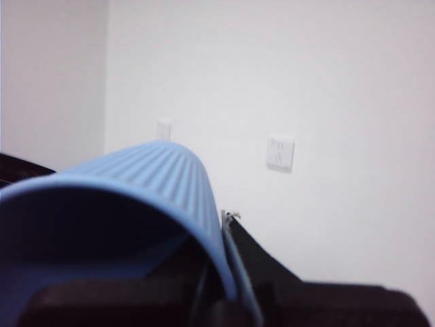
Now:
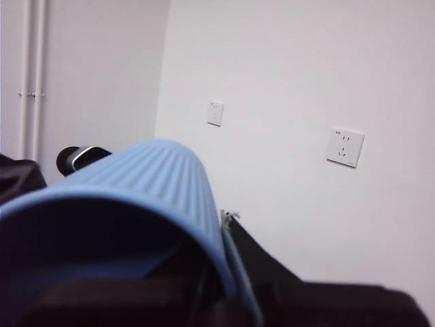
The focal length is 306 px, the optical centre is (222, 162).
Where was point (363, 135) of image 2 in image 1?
[293, 140]
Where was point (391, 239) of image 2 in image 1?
[327, 230]
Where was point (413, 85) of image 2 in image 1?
[328, 94]
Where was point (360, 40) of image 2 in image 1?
[282, 57]
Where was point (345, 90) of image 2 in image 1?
[275, 101]
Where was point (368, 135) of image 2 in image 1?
[298, 139]
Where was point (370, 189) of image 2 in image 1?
[305, 187]
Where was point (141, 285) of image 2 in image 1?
on the gripper
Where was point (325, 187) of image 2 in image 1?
[268, 190]
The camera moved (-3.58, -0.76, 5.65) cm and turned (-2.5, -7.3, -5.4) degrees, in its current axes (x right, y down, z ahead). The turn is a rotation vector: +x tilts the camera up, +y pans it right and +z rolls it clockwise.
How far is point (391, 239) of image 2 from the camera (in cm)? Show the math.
Same point in image 1: (327, 230)
Lens distortion: small
With the camera's turn undone = (327, 230) rotated by (2.5, 7.3, 5.4) degrees = (365, 231)
Parallax in x = 365 - 391 = -26 px
Pixels from centre = 365 - 222 = 143 px
Depth = (focal length · move right - pixels from centre · move ahead) / parallax = (306 · (-3.58) - 143 · 5.65) / (-26) = (-1095.48 - 807.95) / (-26) = -1903.43 / (-26) = 73.2 cm
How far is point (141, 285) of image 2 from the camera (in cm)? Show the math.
Same point in image 1: it moves with the camera, so can't triangulate
Estimated depth ≈ 5.7 cm
